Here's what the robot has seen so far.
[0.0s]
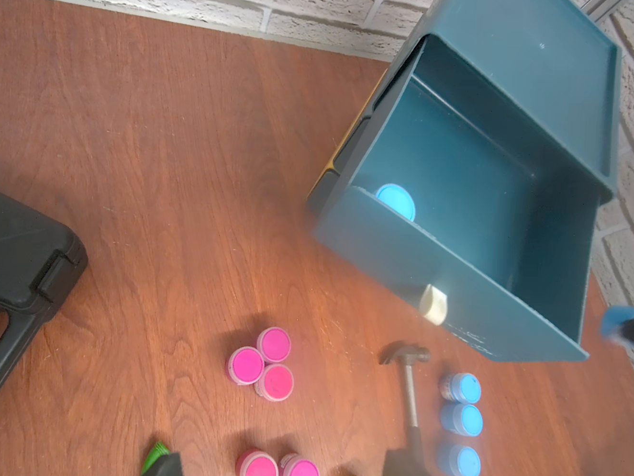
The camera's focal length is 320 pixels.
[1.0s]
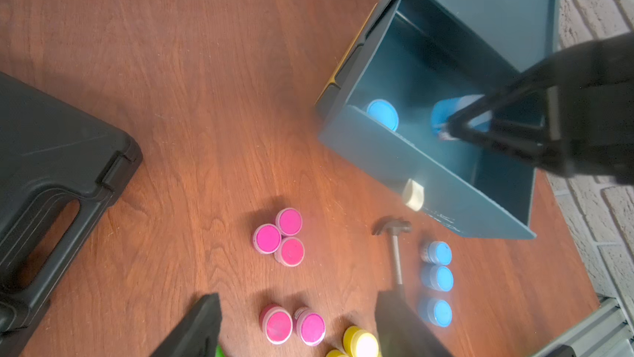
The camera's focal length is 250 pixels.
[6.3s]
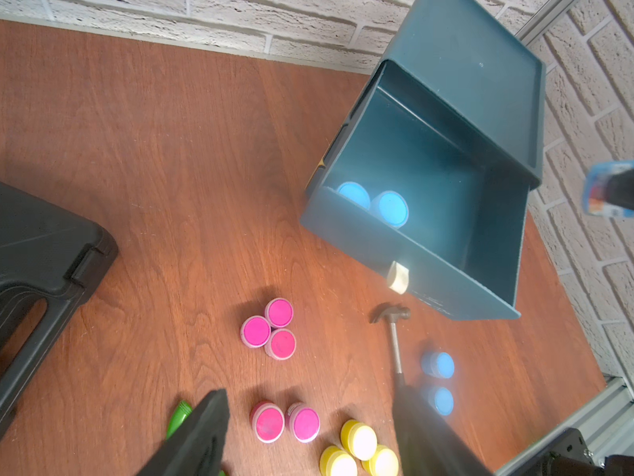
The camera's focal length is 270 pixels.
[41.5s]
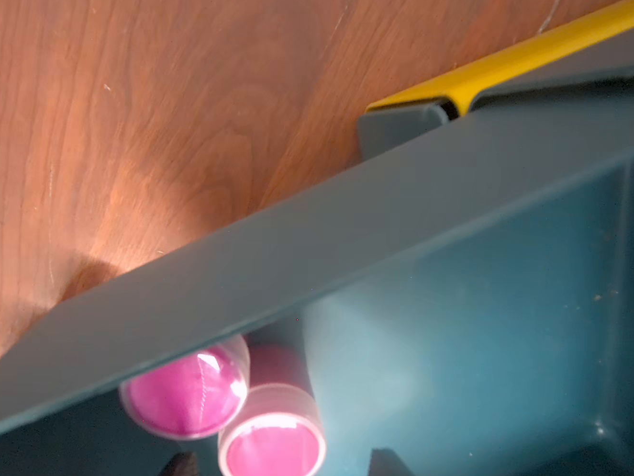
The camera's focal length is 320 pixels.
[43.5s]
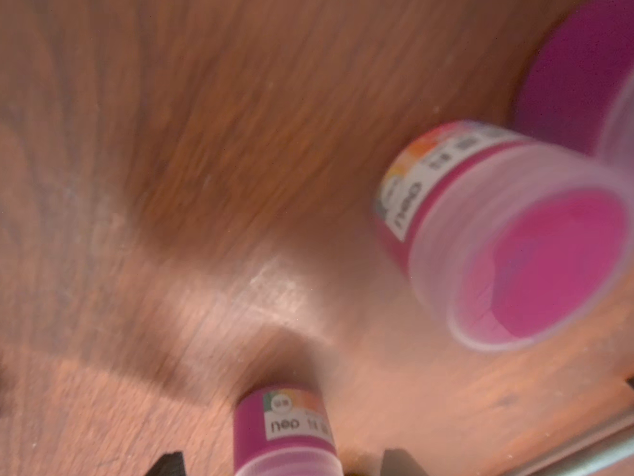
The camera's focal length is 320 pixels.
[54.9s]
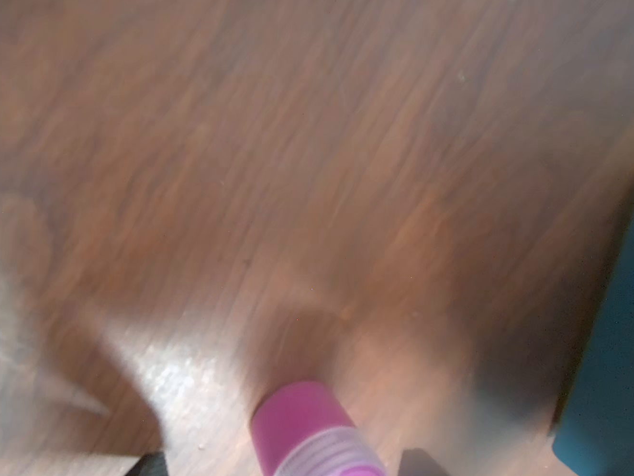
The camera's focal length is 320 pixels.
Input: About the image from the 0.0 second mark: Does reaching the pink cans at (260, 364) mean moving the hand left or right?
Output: left
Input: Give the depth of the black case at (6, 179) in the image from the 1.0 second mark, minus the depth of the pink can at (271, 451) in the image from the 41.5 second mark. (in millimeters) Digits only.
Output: 119
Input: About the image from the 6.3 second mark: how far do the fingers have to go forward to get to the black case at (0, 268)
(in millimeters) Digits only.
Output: 129
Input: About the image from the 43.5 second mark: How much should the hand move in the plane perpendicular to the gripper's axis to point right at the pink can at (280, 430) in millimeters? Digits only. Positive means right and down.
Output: -2, -6
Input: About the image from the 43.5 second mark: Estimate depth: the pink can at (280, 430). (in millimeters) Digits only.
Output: 97
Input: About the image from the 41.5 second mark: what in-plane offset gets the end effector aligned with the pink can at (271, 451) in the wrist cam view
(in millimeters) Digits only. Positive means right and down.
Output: -4, 0
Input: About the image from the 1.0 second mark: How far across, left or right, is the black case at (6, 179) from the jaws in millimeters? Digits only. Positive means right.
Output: -257
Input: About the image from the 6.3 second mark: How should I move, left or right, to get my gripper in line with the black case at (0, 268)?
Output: left
